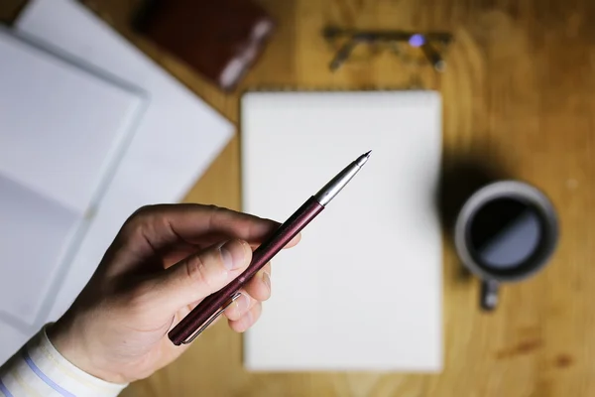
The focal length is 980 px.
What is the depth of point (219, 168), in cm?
66.0
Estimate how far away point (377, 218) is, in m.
0.654
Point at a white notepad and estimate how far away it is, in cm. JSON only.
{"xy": [356, 232], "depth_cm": 65.5}
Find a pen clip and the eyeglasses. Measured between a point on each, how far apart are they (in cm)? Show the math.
Pen clip: pixel (211, 319), depth ≈ 53.2 cm
Eyeglasses: pixel (391, 41), depth ≈ 65.1 cm
Offset in the image plane ≈ 20.2 cm
Depth offset = 65.1 - 53.2 = 11.9 cm
Distance = √(offset in the image plane² + depth offset²) = √(20.2² + 11.9²) = 23.4 cm
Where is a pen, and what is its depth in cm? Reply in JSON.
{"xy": [261, 258], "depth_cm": 51.1}
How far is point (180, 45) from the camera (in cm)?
65.3
